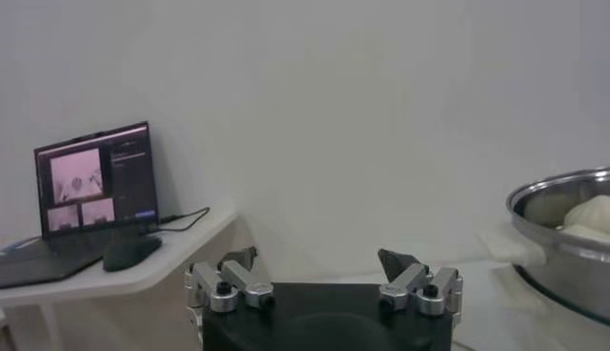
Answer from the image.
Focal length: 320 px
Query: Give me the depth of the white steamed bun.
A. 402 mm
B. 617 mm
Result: A. 402 mm
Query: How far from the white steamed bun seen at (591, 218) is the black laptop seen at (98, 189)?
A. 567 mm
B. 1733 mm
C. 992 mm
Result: C. 992 mm
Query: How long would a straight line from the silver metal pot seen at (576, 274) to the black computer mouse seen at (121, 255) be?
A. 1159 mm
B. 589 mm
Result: B. 589 mm
